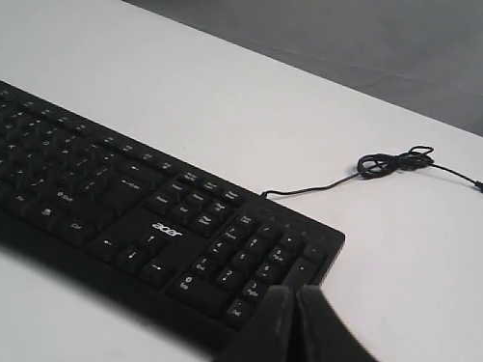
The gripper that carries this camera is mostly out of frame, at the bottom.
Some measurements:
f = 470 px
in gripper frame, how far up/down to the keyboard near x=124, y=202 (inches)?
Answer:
Down: 1.6 in.
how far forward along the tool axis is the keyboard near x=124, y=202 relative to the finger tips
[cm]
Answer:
~22.9 cm.
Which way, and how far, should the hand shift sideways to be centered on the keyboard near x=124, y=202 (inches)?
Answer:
Left: 4.6 in.
